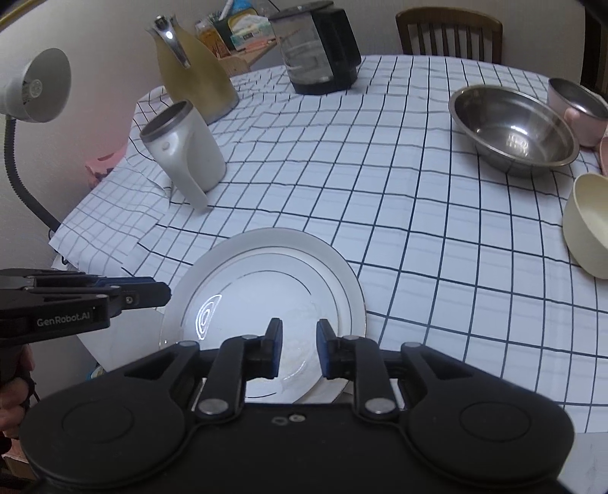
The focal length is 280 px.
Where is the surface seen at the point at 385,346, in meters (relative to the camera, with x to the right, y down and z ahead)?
(0.075, 0.074, 0.225)

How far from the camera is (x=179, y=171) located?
0.327 meters

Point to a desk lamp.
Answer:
(42,87)

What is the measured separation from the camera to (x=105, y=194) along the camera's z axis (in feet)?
1.578

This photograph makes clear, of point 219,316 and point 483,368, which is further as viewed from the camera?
point 219,316

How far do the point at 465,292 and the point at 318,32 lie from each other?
455mm

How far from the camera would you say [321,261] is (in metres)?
0.257

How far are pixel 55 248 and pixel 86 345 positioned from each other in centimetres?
21.2

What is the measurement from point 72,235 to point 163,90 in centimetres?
48.8

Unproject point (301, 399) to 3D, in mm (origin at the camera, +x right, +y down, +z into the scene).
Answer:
(3, 113, 209)

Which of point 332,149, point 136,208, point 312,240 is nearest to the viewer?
point 312,240

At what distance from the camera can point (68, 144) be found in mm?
563

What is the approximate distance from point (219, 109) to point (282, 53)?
0.623 ft

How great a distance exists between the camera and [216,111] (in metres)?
0.545

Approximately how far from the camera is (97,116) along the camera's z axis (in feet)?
2.024

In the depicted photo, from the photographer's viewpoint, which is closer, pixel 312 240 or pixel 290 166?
pixel 312 240

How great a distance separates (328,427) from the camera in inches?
2.03

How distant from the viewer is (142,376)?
69mm
